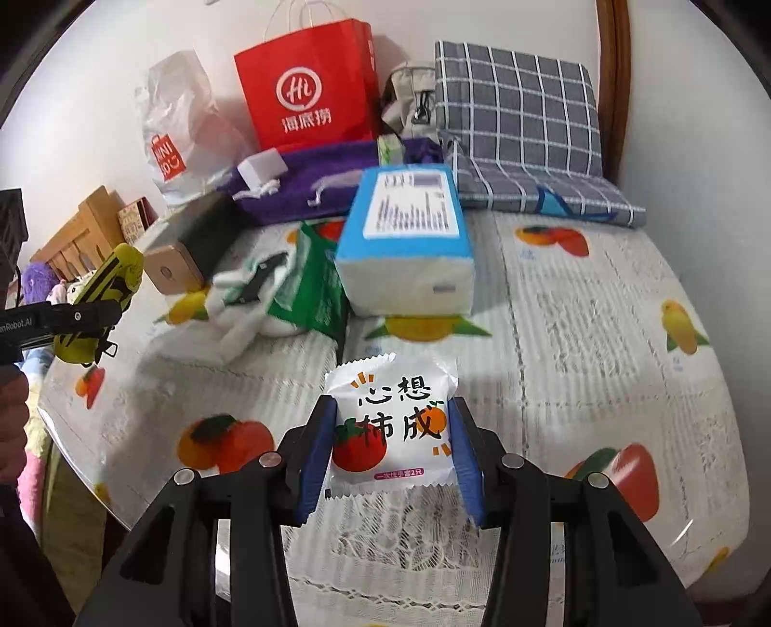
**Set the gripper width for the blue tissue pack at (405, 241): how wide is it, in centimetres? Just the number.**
8.6

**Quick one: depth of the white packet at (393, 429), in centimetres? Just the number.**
11.1

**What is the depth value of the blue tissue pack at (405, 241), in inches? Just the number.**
7.2

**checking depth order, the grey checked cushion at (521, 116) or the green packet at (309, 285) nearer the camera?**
green packet

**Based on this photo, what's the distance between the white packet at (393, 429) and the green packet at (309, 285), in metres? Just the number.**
0.138

